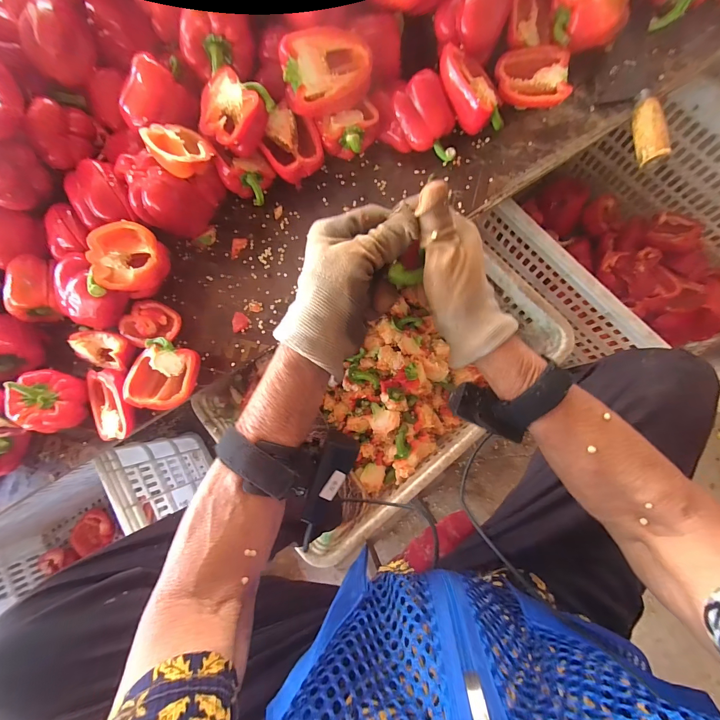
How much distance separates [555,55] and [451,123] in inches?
6.13

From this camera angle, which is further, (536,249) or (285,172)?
(536,249)

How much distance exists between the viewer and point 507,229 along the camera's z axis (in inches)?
22.57

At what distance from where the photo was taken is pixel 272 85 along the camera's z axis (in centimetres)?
46.2

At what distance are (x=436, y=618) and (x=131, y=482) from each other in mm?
598

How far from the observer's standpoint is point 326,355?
24.2 centimetres

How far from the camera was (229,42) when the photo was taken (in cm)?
42.5

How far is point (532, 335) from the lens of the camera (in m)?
0.591

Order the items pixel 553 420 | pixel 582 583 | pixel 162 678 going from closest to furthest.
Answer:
pixel 162 678 < pixel 553 420 < pixel 582 583

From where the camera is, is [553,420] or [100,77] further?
[100,77]

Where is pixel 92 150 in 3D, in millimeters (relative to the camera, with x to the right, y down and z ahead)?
(-390, -305, 497)

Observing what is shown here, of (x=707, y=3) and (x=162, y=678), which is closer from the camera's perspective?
(x=162, y=678)

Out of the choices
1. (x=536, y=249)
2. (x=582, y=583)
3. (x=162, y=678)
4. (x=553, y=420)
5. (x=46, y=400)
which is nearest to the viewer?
(x=162, y=678)

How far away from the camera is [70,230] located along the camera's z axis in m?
0.467

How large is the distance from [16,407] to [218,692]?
17.75 inches

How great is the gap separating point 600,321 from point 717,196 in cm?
31.2

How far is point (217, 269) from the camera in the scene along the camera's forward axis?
0.503 m

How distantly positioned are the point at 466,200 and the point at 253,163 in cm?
29.8

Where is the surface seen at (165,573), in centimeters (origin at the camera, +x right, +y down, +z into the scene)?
(-13.1, 14.3, 22.9)

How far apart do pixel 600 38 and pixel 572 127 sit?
98 millimetres

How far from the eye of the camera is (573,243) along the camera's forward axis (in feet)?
2.419

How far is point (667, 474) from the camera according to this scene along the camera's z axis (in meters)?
0.237

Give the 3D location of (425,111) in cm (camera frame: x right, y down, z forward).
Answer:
(8.4, -32.1, 44.0)
